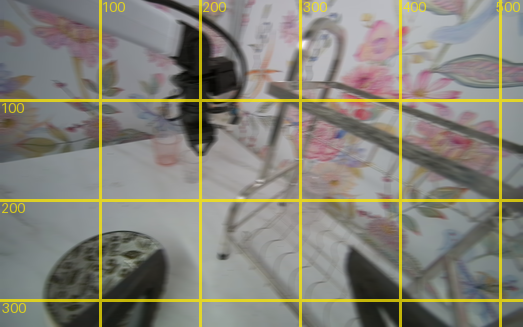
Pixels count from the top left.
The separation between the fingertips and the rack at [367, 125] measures 13.7 cm.
